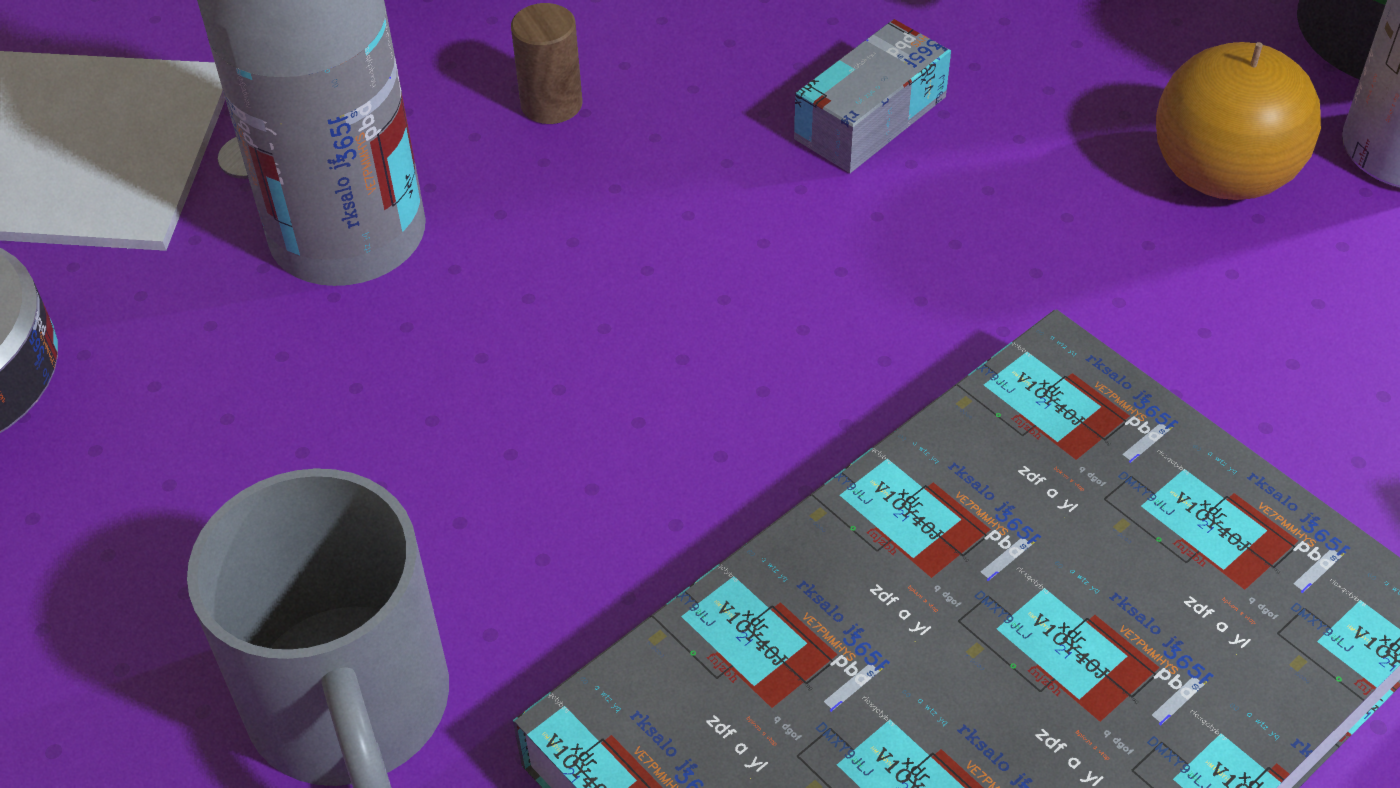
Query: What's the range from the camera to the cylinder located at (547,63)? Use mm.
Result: 741
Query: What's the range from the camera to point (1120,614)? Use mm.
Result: 575
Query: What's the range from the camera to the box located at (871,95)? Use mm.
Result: 736
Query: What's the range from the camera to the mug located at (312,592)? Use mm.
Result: 602
